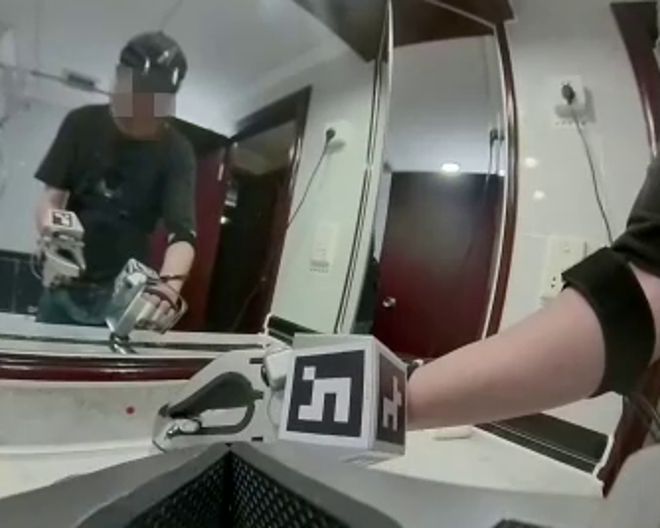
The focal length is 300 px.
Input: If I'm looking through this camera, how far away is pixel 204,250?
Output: 176.4 cm.
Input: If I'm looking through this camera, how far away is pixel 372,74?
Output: 111.7 cm.
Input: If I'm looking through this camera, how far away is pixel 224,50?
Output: 130.3 cm.
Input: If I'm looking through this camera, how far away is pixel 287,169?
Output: 135.1 cm.
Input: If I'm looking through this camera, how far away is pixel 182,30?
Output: 112.4 cm.
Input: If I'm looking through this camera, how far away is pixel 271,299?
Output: 126.6 cm.
